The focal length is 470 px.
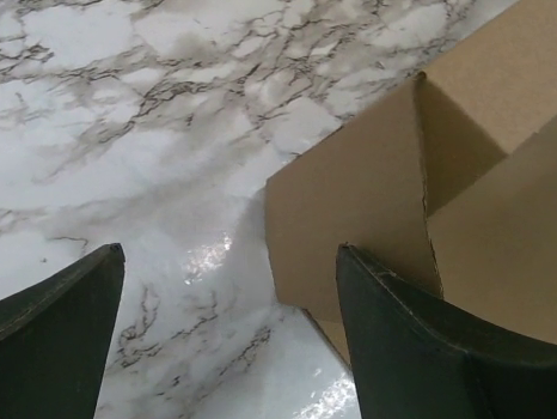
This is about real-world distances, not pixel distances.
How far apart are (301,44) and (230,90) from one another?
0.060 m

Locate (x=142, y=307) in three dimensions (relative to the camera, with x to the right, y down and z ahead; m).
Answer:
(-0.062, 0.044, 0.211)

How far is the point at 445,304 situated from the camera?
0.098 meters

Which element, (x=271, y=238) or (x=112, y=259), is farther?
(x=271, y=238)

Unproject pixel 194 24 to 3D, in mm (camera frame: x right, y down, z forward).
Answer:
(-50, -109, 269)

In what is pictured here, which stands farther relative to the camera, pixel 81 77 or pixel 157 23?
pixel 157 23

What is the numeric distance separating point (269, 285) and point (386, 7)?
21.2 centimetres

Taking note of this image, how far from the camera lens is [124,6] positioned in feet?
0.847

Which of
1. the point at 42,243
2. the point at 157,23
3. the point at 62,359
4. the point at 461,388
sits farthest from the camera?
the point at 157,23

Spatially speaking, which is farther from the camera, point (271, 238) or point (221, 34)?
point (221, 34)

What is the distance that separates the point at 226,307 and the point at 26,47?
0.169m

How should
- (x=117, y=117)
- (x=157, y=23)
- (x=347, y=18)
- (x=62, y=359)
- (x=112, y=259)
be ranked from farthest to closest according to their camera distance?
(x=347, y=18) > (x=157, y=23) > (x=117, y=117) > (x=112, y=259) > (x=62, y=359)

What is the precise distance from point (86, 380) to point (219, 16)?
227 millimetres

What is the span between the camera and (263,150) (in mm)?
256

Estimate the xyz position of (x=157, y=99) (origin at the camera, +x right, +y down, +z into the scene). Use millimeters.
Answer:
(-65, -59, 246)

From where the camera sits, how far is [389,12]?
0.321 m

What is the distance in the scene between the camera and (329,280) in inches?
7.26

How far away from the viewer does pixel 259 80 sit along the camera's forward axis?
0.886 feet

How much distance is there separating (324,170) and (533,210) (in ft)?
0.611

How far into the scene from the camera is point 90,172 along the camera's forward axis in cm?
22.2

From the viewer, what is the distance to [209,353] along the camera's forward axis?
0.700ft

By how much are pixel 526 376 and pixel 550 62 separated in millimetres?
105

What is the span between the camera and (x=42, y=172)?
8.46 inches
